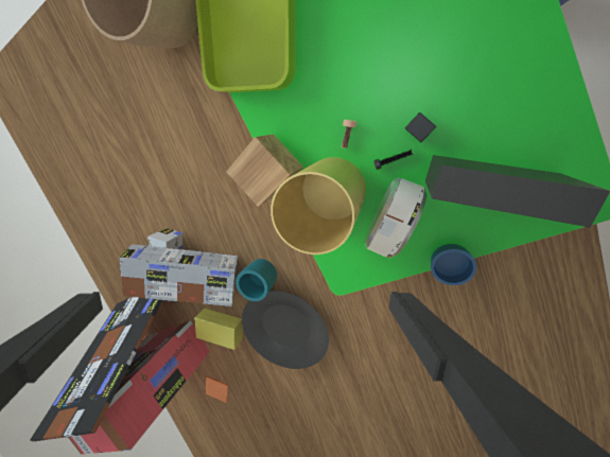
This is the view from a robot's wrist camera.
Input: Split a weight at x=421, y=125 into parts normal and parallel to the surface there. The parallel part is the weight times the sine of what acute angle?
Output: 0°.
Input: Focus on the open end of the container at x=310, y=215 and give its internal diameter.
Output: 79 millimetres.
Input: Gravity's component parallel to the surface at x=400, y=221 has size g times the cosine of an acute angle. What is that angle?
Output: 74°.
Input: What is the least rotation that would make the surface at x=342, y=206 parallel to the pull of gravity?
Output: 90°.
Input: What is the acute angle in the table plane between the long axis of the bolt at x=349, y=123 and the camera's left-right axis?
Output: 79°.
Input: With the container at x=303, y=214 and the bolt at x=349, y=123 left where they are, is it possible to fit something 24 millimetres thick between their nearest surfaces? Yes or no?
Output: No.
